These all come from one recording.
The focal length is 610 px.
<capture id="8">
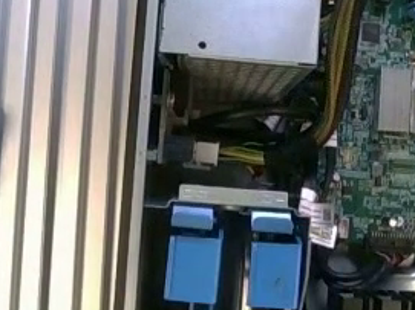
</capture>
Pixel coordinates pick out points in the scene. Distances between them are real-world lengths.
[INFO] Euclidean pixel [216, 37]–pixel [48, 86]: 7.8 in.
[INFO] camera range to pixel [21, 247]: 15.7 in.
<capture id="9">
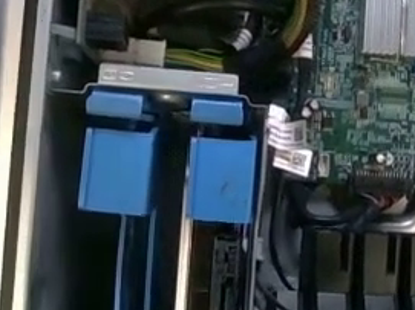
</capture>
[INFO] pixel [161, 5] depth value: 11.1 in.
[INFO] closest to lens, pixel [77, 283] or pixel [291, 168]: Pixel [77, 283].
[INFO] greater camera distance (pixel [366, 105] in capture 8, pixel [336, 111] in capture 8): Pixel [366, 105] in capture 8.
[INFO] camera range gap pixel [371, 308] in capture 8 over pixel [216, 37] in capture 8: 2.7 in.
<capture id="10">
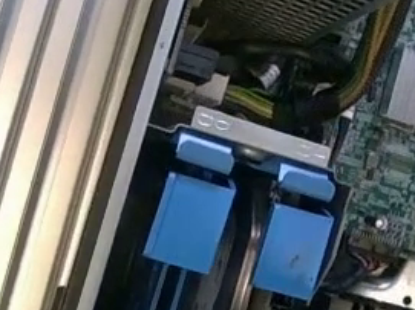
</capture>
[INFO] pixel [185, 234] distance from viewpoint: 6.9 in.
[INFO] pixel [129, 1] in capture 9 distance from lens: 9.5 in.
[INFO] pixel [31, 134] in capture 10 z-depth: 12.7 in.
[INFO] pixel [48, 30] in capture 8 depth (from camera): 15.8 in.
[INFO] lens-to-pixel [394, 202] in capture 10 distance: 13.0 in.
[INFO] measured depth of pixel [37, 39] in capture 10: 12.7 in.
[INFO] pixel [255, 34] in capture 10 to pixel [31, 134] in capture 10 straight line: 5.2 in.
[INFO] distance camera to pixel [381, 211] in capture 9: 12.8 in.
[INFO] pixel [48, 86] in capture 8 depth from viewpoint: 15.8 in.
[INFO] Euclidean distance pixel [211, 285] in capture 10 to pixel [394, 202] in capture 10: 6.5 in.
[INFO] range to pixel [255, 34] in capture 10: 10.6 in.
